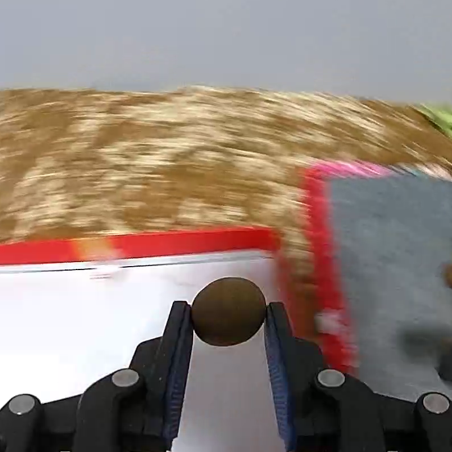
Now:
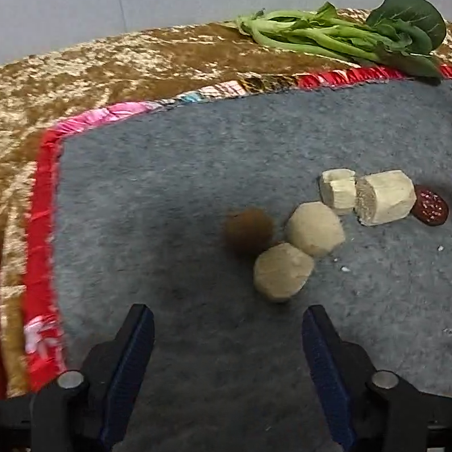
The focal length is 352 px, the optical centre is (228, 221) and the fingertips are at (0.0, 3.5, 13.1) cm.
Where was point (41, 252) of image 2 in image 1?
[327, 263]
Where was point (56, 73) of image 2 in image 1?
[297, 115]
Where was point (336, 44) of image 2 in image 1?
out of view
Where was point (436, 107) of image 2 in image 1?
out of view
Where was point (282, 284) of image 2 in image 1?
out of view
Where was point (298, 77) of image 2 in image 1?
out of view
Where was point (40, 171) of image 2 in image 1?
[313, 200]
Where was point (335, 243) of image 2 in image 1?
out of view
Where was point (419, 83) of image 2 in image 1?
out of view
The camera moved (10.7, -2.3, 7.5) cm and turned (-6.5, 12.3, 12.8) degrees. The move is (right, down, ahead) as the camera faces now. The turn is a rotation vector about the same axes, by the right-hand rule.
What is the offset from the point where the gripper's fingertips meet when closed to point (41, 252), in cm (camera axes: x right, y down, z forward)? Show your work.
In image 1: (327, 263)
Lens distortion: too large to triangulate
Depth ~ 15.6 cm
Right of the camera ~ -9.2 cm
Down from the camera ~ 1.5 cm
From the fingertips = (right, down, depth) - fingertips = (-9.2, 1.5, 15.6) - (0.0, 3.5, 13.1) = (-9.2, -2.0, 2.5) cm
Between the fingers? no
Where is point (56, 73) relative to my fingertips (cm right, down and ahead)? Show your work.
In image 1: (297, 115)
Lens distortion: too large to triangulate
Depth ~ 24.3 cm
Right of the camera ~ -14.0 cm
Down from the camera ~ -12.1 cm
From the fingertips = (right, down, depth) - fingertips = (-14.0, -12.1, 24.3) - (0.0, 3.5, 13.1) = (-14.0, -15.6, 11.2) cm
Between the fingers? no
